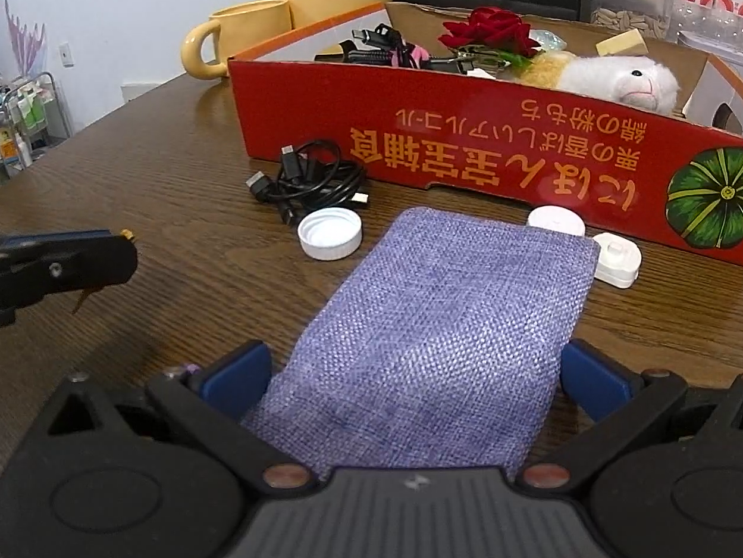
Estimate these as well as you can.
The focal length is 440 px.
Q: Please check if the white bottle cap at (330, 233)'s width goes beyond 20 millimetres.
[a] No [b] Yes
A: [b]
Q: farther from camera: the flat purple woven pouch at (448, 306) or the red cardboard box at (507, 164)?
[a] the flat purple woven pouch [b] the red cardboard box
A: [b]
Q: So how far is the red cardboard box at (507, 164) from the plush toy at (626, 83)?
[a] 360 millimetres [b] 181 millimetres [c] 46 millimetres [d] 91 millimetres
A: [d]
